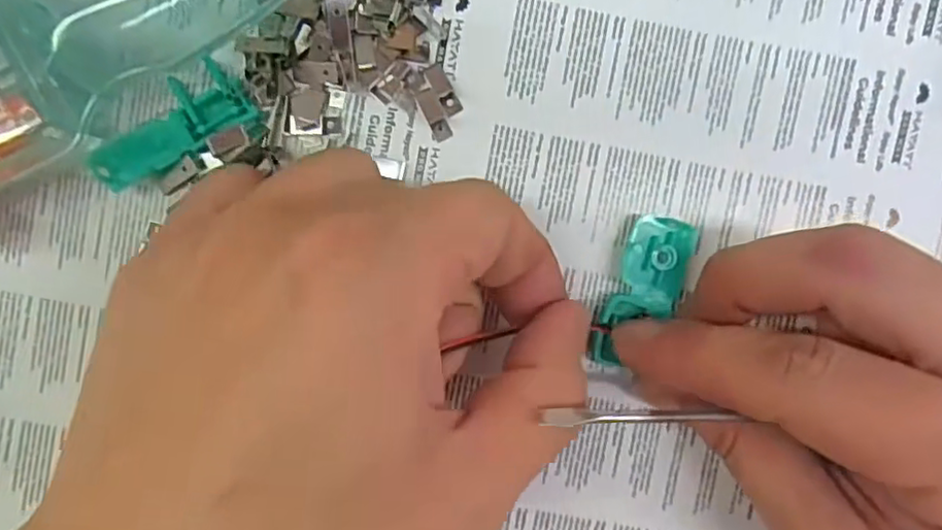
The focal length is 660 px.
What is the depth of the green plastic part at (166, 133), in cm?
17.4
